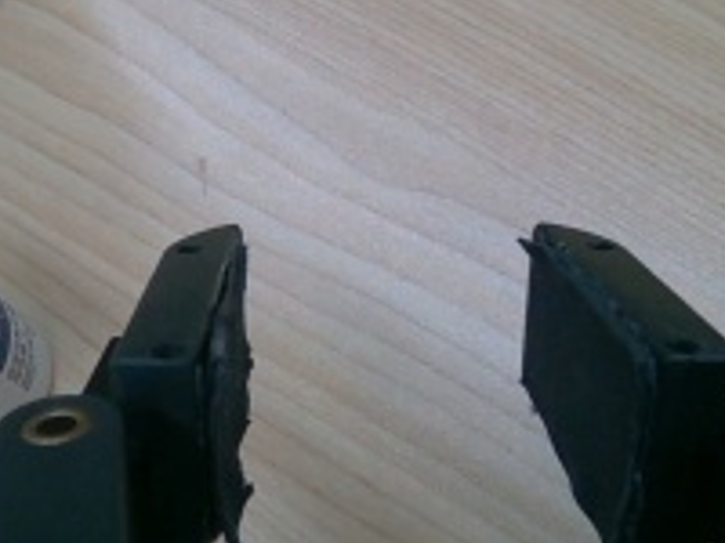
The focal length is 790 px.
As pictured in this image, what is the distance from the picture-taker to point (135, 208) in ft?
0.584

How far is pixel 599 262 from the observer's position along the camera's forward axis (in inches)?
3.59

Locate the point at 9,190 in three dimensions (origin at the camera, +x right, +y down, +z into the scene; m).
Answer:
(-0.083, -0.019, 0.180)

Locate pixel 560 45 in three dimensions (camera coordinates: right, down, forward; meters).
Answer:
(0.049, -0.056, 0.194)

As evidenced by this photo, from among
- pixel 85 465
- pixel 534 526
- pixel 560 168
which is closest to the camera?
pixel 85 465

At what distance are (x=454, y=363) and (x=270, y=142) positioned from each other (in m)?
0.067

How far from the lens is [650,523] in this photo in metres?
0.077

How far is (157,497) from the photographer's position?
0.074 metres

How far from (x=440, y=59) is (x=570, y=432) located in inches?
4.85

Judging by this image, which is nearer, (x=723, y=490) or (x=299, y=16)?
(x=723, y=490)

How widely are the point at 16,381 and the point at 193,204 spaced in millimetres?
55

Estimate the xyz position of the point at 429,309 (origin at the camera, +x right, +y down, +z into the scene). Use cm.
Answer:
(1.4, 0.8, 16.8)

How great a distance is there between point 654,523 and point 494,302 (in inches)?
3.68

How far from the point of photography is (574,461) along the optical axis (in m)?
0.091

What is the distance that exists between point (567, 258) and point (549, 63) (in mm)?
113

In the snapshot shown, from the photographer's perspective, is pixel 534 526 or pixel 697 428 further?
pixel 534 526

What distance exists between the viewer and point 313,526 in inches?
5.97

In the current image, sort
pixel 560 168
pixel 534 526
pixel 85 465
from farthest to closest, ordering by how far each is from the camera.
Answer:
pixel 560 168, pixel 534 526, pixel 85 465

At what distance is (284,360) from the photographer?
0.164 metres

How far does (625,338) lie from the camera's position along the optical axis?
77 mm

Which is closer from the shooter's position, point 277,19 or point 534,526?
point 534,526

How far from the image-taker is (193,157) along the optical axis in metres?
0.183

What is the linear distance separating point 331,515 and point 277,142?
0.084m
